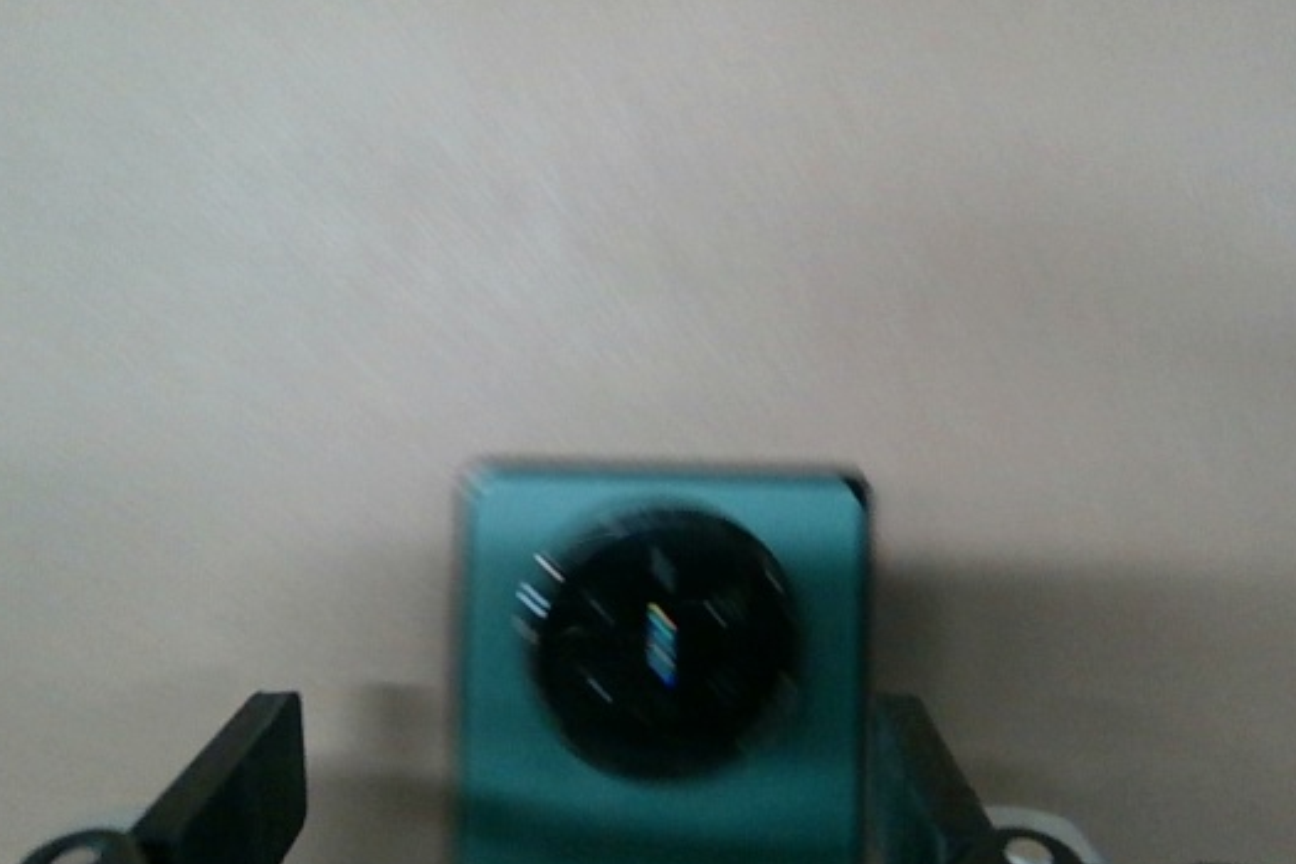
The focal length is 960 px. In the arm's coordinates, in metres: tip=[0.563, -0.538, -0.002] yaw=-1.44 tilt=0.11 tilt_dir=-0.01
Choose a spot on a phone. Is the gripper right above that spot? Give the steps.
Phone: pixel (583, 801)
Going straight down, the gripper lands at: (587, 715)
Error right in the picture ≈ 0.000 m
Error up in the picture ≈ -0.009 m
Picture right, in the arm's axes = (cos(yaw), sin(yaw)) = (cos(-1.44), sin(-1.44)) = (0.130, -0.991)
Picture up, in the arm's axes = (-sin(yaw), cos(yaw)) = (0.991, 0.130)
Move = error right × picture right + error up × picture up = 0.000 × (0.130, -0.991) + (-0.009) × (0.991, 0.130) = (-0.009, -0.001) m
Target = tip + move = (0.563, -0.538) + (-0.009, -0.001) = (0.554, -0.539) m
Length of the move = √((-0.009)² + (-0.001)²) = 0.009 m
Lined up (within 0.02 m)? 0.009 < 0.02, so yes
